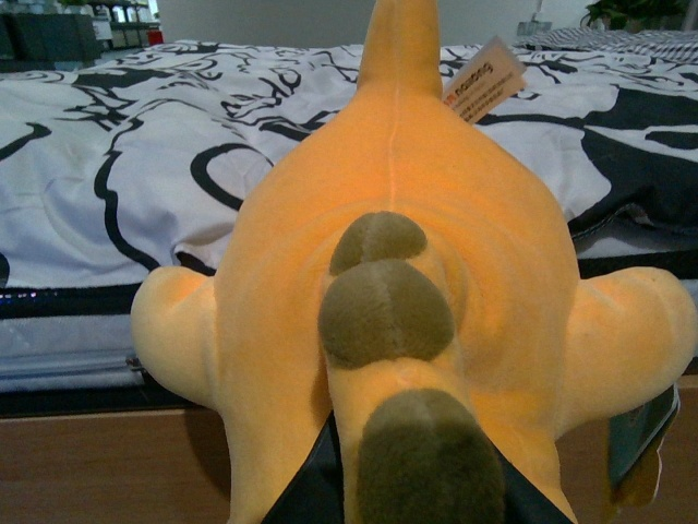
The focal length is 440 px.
distance from camera to the black-and-white duvet at column 132, row 131	28.4 centimeters.
distance from camera to point column 19, row 459	26.0 centimeters.
distance from camera to the plush toy at column 404, row 164	13.8 centimeters.
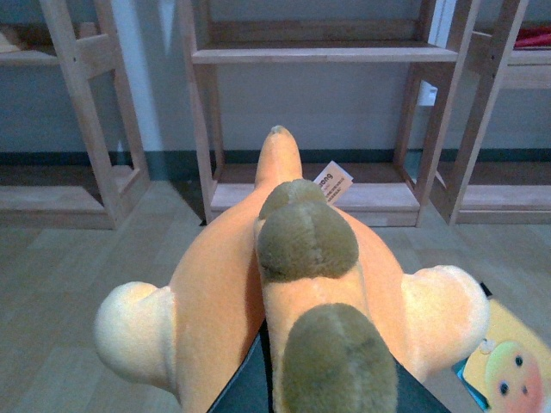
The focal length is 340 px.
distance from camera to the plush toy at column 293, row 284	7.6 centimeters.
distance from camera to point column 489, row 240	93.6 centimeters.
distance from camera to point column 473, row 159	96.8 centimeters.
